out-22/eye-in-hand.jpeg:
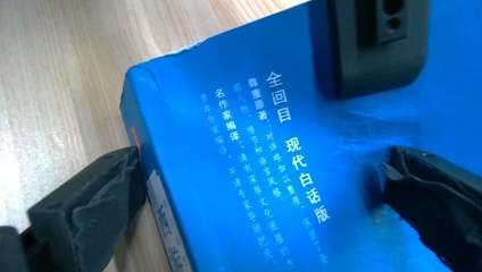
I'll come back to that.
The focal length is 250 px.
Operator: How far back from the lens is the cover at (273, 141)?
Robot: roughly 8.5 cm
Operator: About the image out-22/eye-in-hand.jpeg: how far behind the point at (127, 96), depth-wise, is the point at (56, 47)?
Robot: roughly 2.8 cm
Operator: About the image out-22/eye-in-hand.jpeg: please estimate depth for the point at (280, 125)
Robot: roughly 8.5 cm
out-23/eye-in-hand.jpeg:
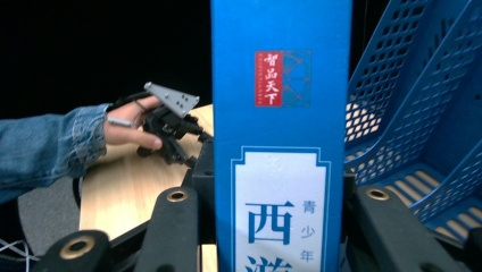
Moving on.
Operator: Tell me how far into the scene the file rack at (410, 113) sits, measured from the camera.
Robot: roughly 31.7 cm
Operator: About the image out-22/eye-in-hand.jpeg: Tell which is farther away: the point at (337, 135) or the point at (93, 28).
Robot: the point at (93, 28)
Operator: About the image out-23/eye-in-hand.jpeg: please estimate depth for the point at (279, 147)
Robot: roughly 6.6 cm
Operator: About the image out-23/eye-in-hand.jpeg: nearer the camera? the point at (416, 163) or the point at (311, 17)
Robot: the point at (311, 17)
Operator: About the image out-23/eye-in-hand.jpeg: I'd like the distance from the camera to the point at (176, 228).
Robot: roughly 6.0 cm
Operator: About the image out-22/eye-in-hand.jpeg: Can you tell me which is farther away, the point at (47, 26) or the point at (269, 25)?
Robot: the point at (47, 26)
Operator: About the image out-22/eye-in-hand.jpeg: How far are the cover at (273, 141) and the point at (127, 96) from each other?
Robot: roughly 5.1 cm
